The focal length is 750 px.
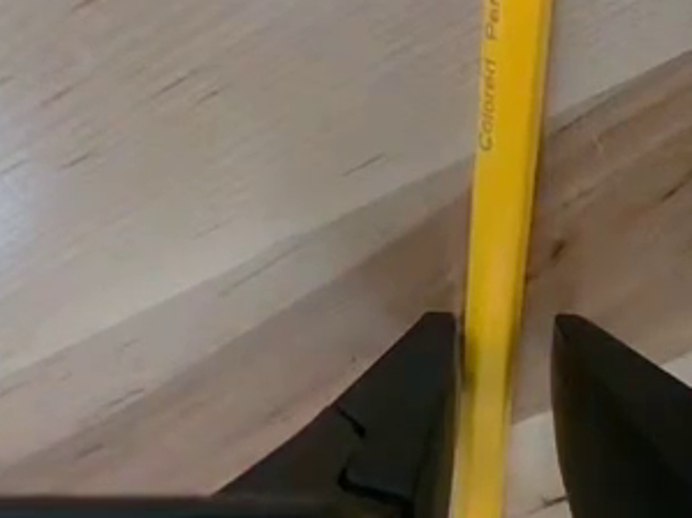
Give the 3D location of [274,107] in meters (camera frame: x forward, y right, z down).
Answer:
(0.092, -0.008, -0.018)

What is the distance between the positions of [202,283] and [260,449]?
0.03 m

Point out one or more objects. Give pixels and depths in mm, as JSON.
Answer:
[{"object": "yellow pencil", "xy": [498, 146], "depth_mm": 90}]

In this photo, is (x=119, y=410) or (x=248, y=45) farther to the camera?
(x=119, y=410)

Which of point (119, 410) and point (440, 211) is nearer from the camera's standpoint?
point (440, 211)

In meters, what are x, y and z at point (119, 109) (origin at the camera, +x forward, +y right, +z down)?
(0.094, -0.027, -0.018)

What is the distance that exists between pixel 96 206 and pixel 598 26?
0.07 metres

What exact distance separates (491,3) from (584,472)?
2.16 inches

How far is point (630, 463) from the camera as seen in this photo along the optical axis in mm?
71

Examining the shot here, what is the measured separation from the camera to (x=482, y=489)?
0.386 feet

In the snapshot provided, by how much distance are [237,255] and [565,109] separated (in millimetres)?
47

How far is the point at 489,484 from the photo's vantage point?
0.385ft

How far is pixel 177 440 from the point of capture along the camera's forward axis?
121mm

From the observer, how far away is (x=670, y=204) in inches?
3.66

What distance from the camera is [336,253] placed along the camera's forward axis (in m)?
0.10

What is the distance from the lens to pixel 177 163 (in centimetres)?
9.7

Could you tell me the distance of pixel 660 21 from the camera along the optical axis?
0.08 meters
